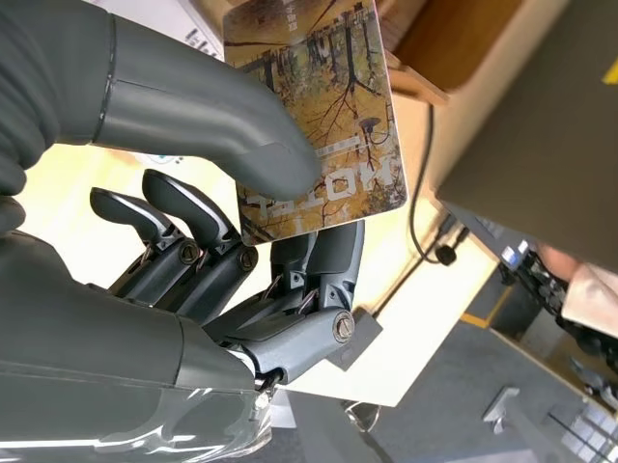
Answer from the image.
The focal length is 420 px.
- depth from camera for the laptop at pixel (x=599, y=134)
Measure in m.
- Roughly 0.333 meters from the viewpoint.
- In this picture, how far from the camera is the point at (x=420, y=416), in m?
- The point at (x=420, y=416) sits about 2.715 meters away.
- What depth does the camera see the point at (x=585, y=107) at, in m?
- Roughly 0.356 meters.
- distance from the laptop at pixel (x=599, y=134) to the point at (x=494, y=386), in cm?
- Best guess: 331.2 centimeters.
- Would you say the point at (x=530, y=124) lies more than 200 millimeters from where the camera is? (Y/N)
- Y
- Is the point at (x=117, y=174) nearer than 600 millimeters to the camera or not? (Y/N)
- Y
